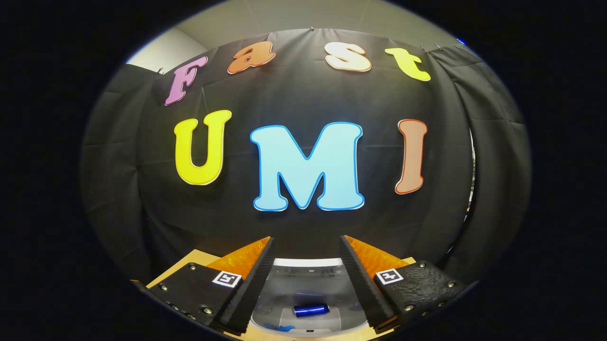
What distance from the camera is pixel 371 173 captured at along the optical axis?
1.419ft

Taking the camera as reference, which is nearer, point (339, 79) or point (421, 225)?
point (339, 79)

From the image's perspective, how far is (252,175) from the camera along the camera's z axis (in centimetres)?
45.1

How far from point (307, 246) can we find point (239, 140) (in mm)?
475

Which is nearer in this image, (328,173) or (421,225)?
(328,173)

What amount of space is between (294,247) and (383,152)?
48.2 cm

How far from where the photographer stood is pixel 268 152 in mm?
426

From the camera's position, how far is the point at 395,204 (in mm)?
462

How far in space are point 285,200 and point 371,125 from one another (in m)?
0.369

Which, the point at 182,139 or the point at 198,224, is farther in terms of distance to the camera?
the point at 198,224

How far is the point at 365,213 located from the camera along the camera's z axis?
46.2 cm

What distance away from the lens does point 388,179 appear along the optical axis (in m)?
0.438

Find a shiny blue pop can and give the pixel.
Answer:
(311, 310)

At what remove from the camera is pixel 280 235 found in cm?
48.3

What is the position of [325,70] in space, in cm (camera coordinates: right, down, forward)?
(6.9, -40.9, 39.7)

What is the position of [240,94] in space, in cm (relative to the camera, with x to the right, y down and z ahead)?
(-22.7, -32.0, 42.1)

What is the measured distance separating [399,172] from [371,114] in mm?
234

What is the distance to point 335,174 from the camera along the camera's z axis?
16.58 inches
